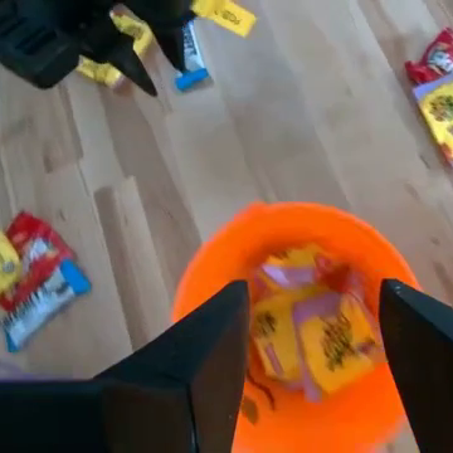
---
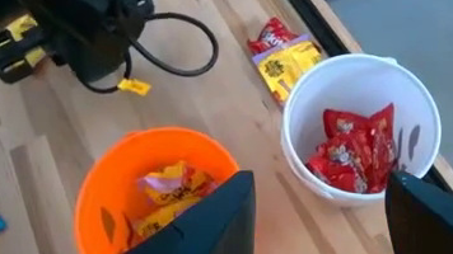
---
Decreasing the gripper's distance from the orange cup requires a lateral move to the left.
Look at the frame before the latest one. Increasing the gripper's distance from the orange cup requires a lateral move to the left.
